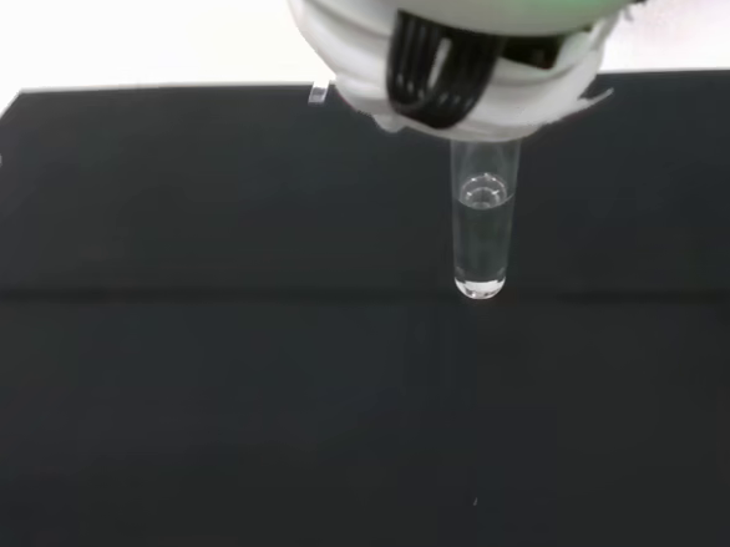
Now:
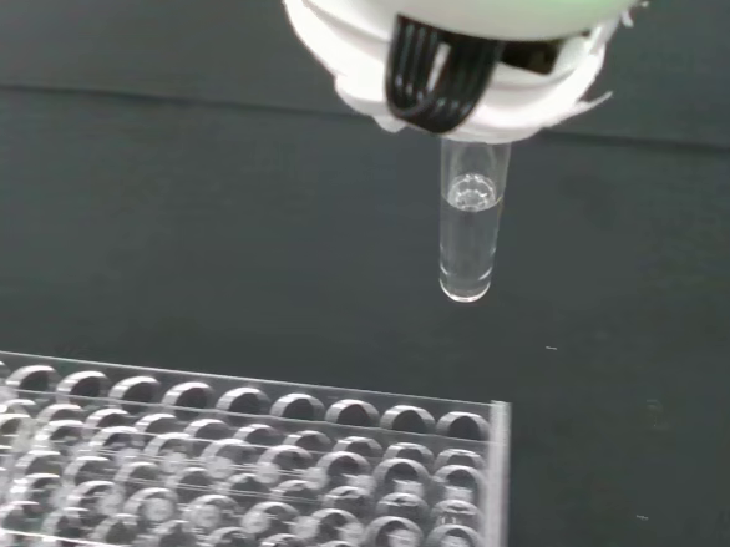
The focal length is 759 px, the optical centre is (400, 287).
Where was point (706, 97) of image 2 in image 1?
[603, 243]
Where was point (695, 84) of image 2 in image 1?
[592, 231]
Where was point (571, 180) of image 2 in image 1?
[485, 333]
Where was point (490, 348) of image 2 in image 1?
[417, 509]
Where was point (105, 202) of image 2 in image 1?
[51, 396]
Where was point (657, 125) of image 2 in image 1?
[560, 273]
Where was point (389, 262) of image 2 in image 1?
[320, 430]
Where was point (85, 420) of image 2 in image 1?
out of view
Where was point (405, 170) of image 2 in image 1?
[333, 336]
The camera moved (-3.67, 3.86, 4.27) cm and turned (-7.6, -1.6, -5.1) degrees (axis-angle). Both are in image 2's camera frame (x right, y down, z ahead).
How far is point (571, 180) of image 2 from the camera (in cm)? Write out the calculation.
Match in image 1: (485, 333)
Lens distortion: small
Corrected for the turn = (485, 333) rotated by (7.6, 1.6, 5.1) degrees = (507, 241)
Disparity in x = 507 - 571 = -64 px
Pixels from centre = 507 - 400 = 107 px
Depth = (focal length * move right - pixels from centre * move ahead) / disparity = (759 * (-3.67) - 107 * 4.27) / (-64) = (-2785.53 - 456.89) / (-64) = -3242.42 / (-64) = 50.7 cm
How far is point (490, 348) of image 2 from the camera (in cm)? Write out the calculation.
Match in image 1: (417, 509)
Lens distortion: small
Corrected for the turn = (417, 509) rotated by (7.6, 1.6, 5.1) degrees = (423, 405)
Disparity in x = 423 - 490 = -67 px
Pixels from centre = 423 - 400 = 23 px
Depth = (focal length * move right - pixels from centre * move ahead) / disparity = (759 * (-3.67) - 23 * 4.27) / (-67) = (-2785.53 - 98.21) / (-67) = -2883.74 / (-67) = 43.0 cm
